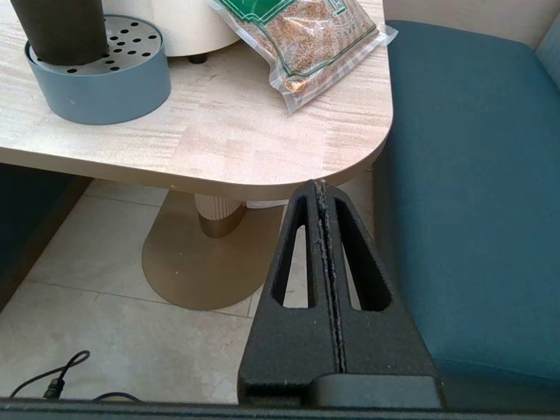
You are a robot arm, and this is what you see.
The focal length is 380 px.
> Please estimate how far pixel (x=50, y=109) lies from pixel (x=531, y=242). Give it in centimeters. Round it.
72 centimeters
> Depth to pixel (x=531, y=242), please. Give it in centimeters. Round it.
63 centimeters
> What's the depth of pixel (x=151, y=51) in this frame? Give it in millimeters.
345 millimeters
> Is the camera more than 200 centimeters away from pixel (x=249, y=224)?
no
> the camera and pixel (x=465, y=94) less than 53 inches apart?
yes
